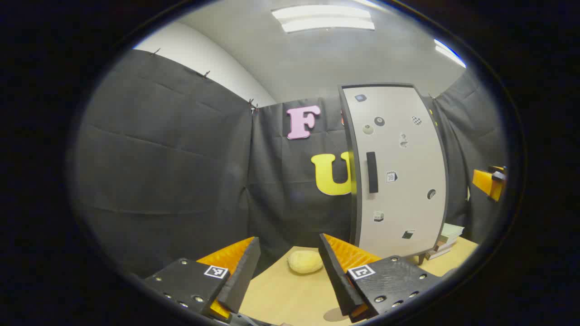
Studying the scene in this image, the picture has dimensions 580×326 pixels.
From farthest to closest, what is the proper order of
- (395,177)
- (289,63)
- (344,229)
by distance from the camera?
(289,63) → (344,229) → (395,177)

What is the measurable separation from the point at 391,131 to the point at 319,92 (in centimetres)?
275.2

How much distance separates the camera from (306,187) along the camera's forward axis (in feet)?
3.279

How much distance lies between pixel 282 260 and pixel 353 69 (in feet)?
10.124

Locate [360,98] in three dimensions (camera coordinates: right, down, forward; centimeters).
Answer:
(32.2, -33.1, 52.7)

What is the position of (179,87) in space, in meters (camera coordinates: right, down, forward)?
(-0.757, -0.604, 0.645)

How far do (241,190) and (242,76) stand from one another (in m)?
2.172

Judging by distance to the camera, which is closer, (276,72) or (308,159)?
(308,159)

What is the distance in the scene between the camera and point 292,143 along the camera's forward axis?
3.734 ft

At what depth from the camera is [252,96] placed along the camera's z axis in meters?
2.156

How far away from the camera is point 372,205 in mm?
425

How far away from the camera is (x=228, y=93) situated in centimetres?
113.0

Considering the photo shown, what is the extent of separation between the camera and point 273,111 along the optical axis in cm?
131.4

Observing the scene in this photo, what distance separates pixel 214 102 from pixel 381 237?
141.0 cm

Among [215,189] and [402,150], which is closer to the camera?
[402,150]

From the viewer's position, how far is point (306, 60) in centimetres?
187.1

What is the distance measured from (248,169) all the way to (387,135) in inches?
40.95

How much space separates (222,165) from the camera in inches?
37.55

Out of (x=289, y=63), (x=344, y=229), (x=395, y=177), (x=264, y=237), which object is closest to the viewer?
(x=395, y=177)

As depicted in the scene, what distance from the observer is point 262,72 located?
2.204 m

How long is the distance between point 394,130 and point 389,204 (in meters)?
0.313

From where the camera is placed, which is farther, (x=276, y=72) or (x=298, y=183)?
(x=276, y=72)

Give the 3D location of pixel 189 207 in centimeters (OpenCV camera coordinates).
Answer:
(-56.0, 27.7, 64.7)
